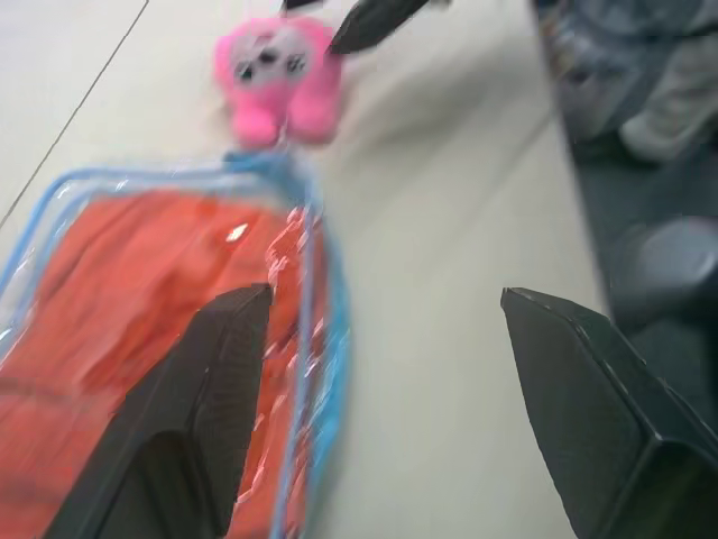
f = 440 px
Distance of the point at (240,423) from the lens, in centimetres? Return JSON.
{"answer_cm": 7.7}

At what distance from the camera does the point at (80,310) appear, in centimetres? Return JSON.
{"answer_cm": 24.5}

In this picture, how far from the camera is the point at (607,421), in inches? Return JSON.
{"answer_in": 2.5}

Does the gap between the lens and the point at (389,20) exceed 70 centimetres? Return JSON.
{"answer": false}

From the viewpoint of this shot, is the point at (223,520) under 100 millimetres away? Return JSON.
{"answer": true}

